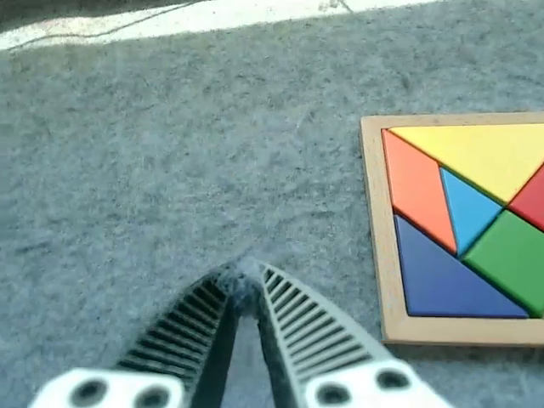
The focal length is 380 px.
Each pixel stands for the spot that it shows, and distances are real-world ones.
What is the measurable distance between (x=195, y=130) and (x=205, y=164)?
27mm

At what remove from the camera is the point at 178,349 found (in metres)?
0.09

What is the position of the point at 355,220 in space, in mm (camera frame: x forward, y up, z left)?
(192, -8, -42)

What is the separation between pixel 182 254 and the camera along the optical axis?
19.1 cm

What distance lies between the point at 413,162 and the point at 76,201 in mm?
181

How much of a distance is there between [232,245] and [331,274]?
0.166ft

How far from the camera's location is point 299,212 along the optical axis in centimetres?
19.7

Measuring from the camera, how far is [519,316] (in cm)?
15.4

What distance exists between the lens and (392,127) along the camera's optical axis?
208mm

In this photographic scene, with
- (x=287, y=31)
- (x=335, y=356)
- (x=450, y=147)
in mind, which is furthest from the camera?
(x=287, y=31)

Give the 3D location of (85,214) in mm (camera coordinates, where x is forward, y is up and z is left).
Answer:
(208, -6, 101)

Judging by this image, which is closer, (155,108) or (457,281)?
(457,281)

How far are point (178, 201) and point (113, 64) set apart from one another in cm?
13.0

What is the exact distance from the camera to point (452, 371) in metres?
0.15

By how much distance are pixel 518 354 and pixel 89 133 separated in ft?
0.82

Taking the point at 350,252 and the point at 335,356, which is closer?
the point at 335,356

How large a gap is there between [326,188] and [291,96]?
0.07 metres

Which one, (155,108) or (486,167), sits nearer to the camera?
(486,167)

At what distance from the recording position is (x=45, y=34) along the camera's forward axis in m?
0.29

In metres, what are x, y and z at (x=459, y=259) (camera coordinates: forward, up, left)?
(0.168, -0.024, -0.082)

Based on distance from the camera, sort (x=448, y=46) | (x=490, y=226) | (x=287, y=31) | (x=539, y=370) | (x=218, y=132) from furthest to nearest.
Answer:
(x=287, y=31), (x=448, y=46), (x=218, y=132), (x=490, y=226), (x=539, y=370)

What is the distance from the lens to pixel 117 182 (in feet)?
0.71

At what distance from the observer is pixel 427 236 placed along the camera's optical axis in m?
0.18
